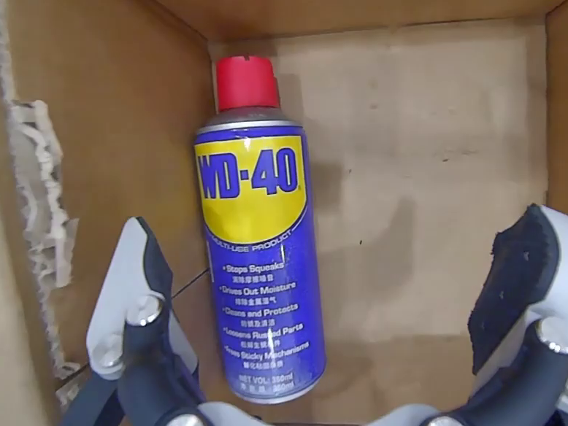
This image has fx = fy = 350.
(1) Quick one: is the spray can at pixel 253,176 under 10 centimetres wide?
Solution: Yes.
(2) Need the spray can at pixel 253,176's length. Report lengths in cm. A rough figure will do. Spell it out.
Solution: Twenty centimetres.
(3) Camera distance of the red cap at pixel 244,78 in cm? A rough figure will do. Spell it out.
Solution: Nineteen centimetres.
